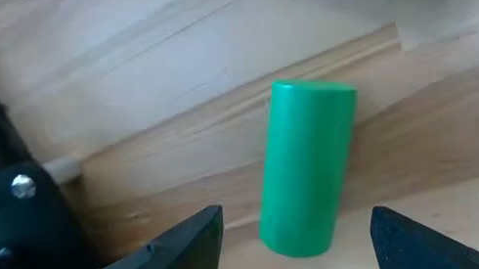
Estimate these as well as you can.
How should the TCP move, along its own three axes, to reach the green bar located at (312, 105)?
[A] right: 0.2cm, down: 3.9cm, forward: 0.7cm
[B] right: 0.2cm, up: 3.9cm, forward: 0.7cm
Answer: B
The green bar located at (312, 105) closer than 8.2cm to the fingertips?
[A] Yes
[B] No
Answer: A
